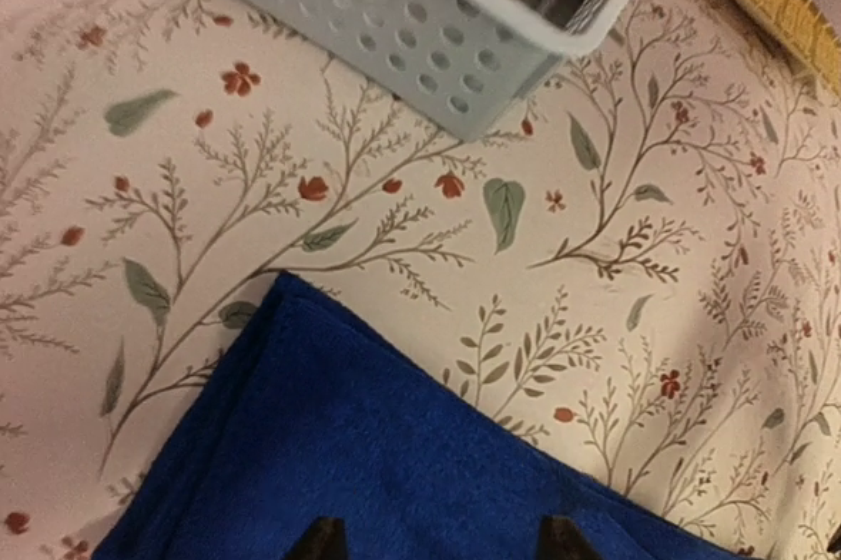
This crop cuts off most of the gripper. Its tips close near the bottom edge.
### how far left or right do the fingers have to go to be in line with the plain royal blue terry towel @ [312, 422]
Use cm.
Left by 4.3cm

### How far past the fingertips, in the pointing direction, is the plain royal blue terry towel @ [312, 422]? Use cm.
5.9cm

